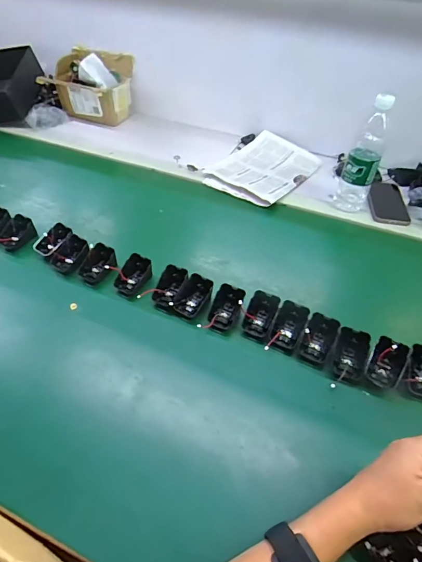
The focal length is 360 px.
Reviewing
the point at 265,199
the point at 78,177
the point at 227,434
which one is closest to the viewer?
the point at 227,434

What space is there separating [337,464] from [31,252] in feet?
1.99

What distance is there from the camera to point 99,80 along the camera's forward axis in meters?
0.99

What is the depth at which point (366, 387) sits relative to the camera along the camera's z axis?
497 millimetres

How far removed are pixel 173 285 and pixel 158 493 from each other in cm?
30.3

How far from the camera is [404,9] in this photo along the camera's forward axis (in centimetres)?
102.8

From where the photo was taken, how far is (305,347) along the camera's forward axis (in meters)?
0.53

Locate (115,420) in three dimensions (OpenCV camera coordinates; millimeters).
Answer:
(-123, 180, 464)

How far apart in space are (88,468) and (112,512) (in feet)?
0.19

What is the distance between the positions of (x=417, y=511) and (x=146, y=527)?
272 mm

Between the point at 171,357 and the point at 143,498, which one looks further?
the point at 171,357

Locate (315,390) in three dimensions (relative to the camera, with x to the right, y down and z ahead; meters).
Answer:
(0.139, 0.146, 0.483)

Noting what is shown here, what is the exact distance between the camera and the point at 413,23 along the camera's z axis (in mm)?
1026

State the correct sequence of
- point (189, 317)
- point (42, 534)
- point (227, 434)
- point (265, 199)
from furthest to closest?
point (265, 199) → point (189, 317) → point (227, 434) → point (42, 534)

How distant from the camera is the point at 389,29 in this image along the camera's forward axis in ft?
3.62

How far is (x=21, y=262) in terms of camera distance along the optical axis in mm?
665

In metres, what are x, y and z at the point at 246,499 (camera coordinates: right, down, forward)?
(0.041, 0.253, 0.419)

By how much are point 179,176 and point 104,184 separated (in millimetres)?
221

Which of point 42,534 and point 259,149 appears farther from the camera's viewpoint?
point 259,149

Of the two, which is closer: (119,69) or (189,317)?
(189,317)

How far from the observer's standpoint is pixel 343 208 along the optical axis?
2.613 feet

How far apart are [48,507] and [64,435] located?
0.254 feet

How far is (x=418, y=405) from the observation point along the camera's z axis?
1.576 ft
